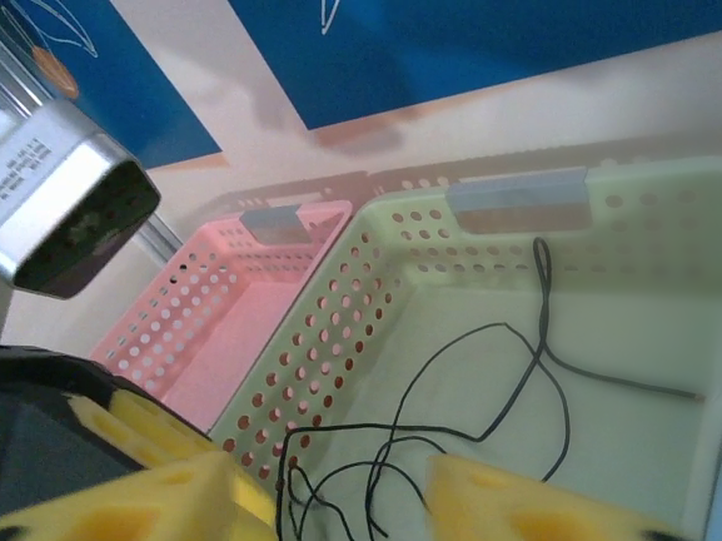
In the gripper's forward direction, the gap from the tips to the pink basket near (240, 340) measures 323 mm.
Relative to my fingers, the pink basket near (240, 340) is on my left.
